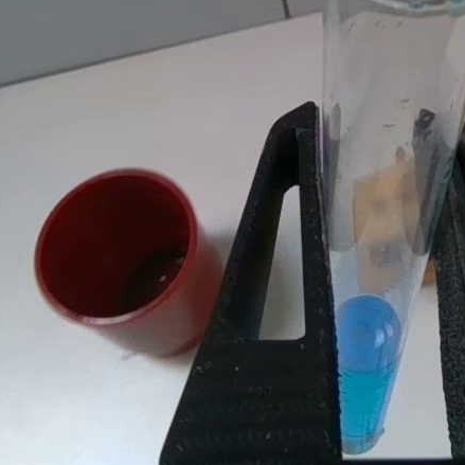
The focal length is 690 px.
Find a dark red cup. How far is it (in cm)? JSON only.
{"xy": [127, 256], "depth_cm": 40.1}
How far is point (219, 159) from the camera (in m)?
0.457
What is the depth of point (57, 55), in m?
0.494
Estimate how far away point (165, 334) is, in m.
0.349
